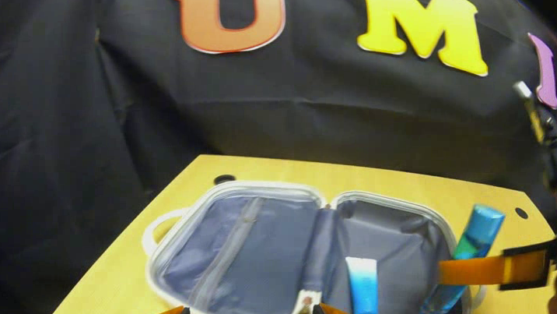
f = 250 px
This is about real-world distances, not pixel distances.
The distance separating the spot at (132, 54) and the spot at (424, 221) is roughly 83.2 cm.
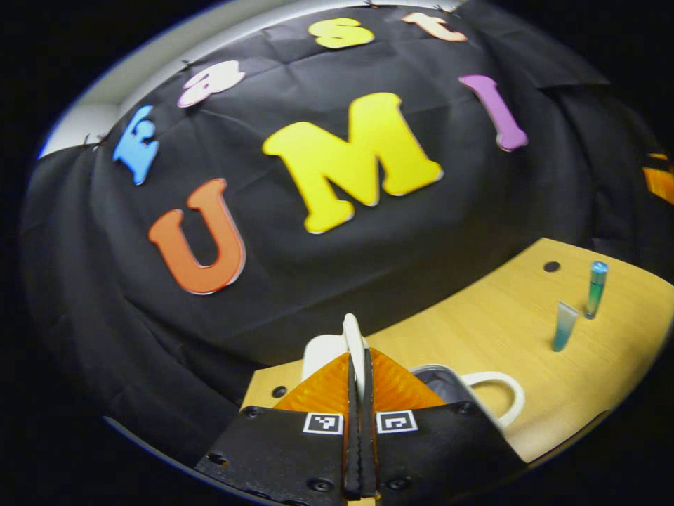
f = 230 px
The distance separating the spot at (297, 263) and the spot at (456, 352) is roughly 44.7 cm.
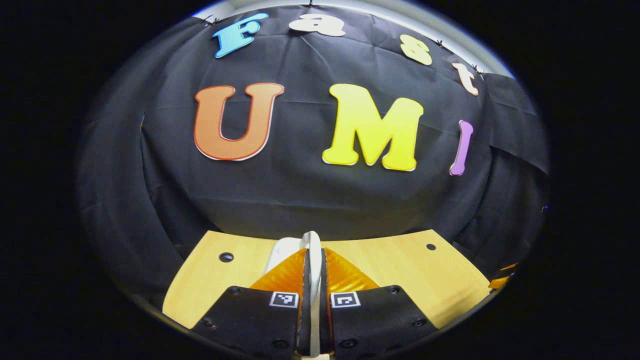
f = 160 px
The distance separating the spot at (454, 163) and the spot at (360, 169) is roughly 51.3 cm.
